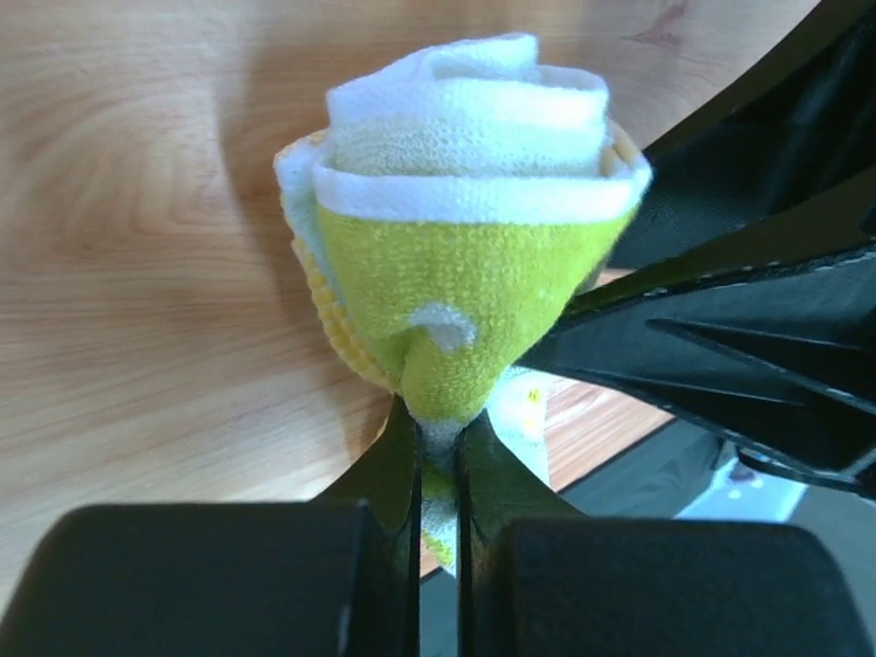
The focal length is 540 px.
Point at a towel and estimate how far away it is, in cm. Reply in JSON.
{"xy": [470, 184], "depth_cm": 8.5}
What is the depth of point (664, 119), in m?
0.180
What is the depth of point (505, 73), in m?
0.092
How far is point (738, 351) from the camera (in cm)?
11.0
